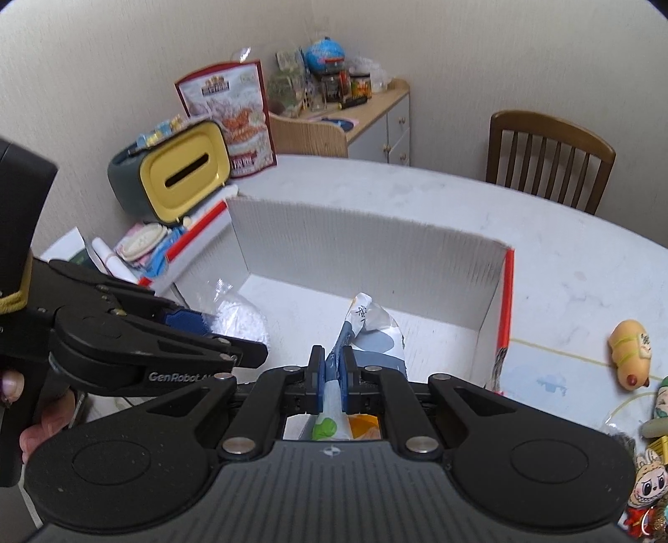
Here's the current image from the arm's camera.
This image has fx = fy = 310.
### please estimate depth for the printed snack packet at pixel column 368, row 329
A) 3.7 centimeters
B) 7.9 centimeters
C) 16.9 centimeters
C

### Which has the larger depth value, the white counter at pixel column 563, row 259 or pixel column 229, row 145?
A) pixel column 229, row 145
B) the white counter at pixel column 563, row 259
A

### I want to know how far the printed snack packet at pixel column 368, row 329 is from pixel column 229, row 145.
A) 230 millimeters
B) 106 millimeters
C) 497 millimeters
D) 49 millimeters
C

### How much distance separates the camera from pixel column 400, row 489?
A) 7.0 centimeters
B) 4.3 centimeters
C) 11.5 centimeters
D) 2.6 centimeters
B

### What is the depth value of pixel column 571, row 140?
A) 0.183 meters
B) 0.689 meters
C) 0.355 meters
B

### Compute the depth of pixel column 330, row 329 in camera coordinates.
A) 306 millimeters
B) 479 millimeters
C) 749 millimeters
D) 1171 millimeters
A

